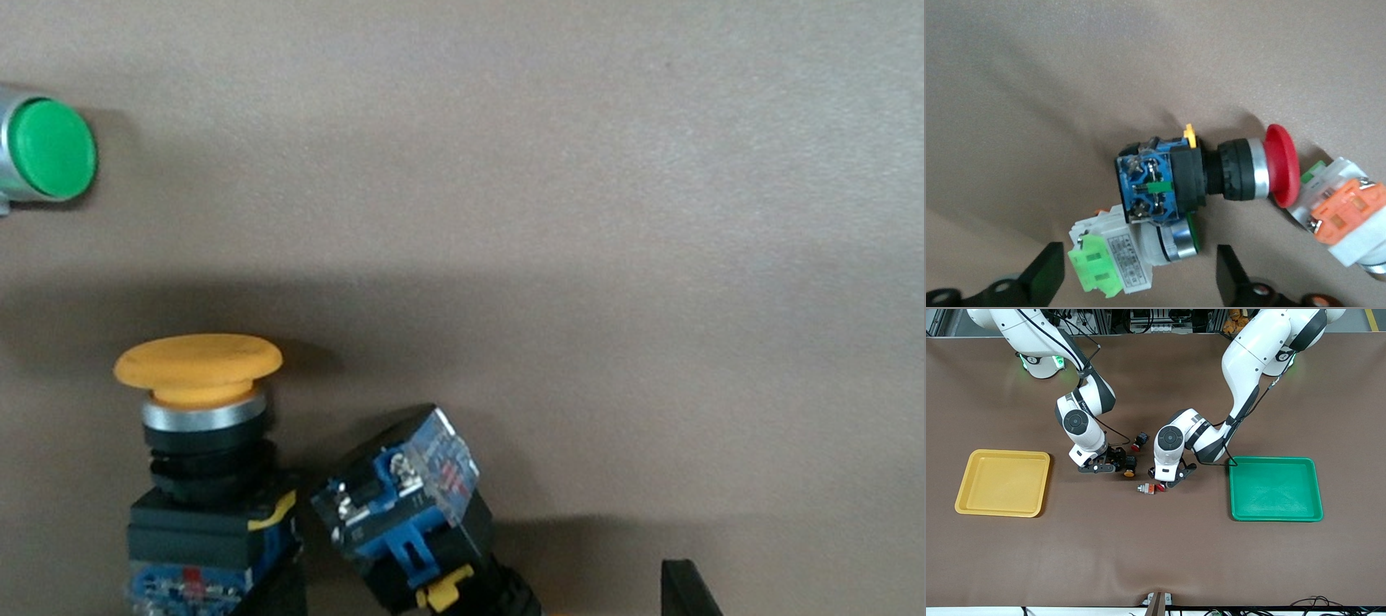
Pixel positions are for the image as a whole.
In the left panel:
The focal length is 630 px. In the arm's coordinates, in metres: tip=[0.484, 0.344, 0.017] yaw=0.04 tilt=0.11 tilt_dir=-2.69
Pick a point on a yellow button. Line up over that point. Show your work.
Yellow button: at (448, 579)
Where the gripper would land: (483, 576)
Error right in the image: about -0.006 m
Error up in the image: about 0.007 m
Image right, in the arm's axes = (cos(yaw), sin(yaw)) = (cos(0.04), sin(0.04)) = (0.999, 0.040)
Image up, in the arm's axes = (-sin(yaw), cos(yaw)) = (-0.040, 0.999)
Move = error right * image right + error up * image up = -0.006 * (0.999, 0.040) + 0.007 * (-0.040, 0.999) = (-0.006, 0.007) m
New position = tip + move = (0.484, 0.344) + (-0.006, 0.007) = (0.478, 0.351) m
Distance to move = sqrt((-0.006)^2 + 0.007^2) = 0.009 m
Lined up to begin with (within 0.02 m)? 0.009 < 0.02, so yes
